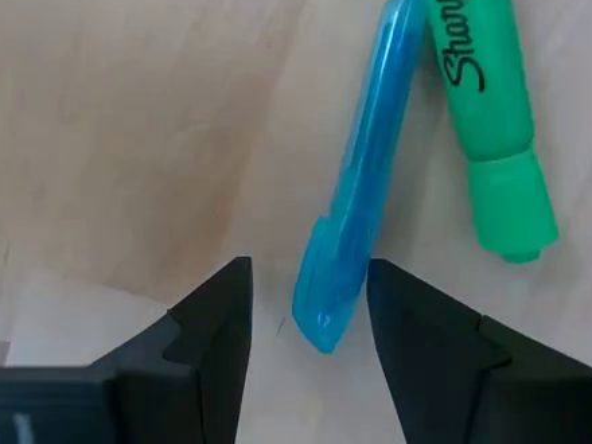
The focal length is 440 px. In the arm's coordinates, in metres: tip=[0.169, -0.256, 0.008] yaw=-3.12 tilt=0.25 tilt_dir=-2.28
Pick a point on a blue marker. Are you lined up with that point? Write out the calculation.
Blue marker: pixel (353, 234)
Going straight down, the gripper lands at: (317, 282)
Gap right in the image: about 0.007 m
Gap up in the image: about 0.013 m
Image right, in the arm's axes = (cos(yaw), sin(yaw)) = (cos(-3.12), sin(-3.12)) = (-1.000, -0.022)
Image up, in the arm's axes = (-sin(yaw), cos(yaw)) = (0.022, -1.000)
Move = gap right * image right + gap up * image up = 0.007 * (-1.000, -0.022) + 0.013 * (0.022, -1.000) = (-0.007, -0.013) m
Target = tip + move = (0.169, -0.256) + (-0.007, -0.013) = (0.162, -0.269) m
Length of the move = sqrt((-0.007)^2 + (-0.013)^2) = 0.015 m
Lined up (within 0.02 m)? 0.015 < 0.02, so yes
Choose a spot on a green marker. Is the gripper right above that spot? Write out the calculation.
Green marker: pixel (487, 108)
Going straight down, the gripper lands at: (317, 282)
Gap right in the image: about 0.036 m
Gap up in the image: about 0.042 m
Image right, in the arm's axes = (cos(yaw), sin(yaw)) = (cos(-3.12), sin(-3.12)) = (-1.000, -0.022)
Image up, in the arm's axes = (-sin(yaw), cos(yaw)) = (0.022, -1.000)
Move = gap right * image right + gap up * image up = 0.036 * (-1.000, -0.022) + 0.042 * (0.022, -1.000) = (-0.035, -0.043) m
Target = tip + move = (0.169, -0.256) + (-0.035, -0.043) = (0.134, -0.299) m
Length of the move = sqrt((-0.035)^2 + (-0.043)^2) = 0.055 m
Lined up (within 0.02 m)? 0.055 >= 0.02, so no
